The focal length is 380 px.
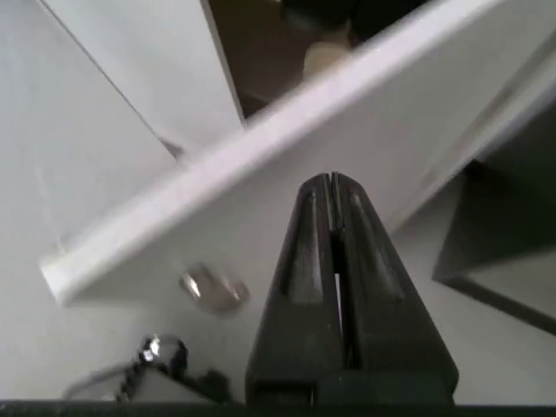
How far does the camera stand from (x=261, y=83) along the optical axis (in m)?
0.622

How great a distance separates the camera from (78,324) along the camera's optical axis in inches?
36.46

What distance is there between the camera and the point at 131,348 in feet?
2.956

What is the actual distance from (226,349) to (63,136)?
2.378ft

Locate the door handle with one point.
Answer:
[211, 286]

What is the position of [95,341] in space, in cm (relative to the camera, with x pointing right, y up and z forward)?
(-42.9, -31.3, 91.2)

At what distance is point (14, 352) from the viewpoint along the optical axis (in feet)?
3.051

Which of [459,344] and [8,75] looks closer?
[459,344]

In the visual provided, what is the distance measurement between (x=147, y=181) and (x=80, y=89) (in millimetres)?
359

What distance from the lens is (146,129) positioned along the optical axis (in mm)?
1043

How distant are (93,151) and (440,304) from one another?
3.201 feet

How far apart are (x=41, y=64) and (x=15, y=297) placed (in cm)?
66.3

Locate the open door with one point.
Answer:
(319,127)

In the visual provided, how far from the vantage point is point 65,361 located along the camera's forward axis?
911 millimetres

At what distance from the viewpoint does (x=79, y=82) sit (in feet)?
3.610

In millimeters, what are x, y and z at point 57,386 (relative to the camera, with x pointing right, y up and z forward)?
(-511, -413, 902)

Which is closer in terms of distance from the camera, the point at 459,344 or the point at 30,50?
the point at 459,344

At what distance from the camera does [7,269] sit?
0.977 m
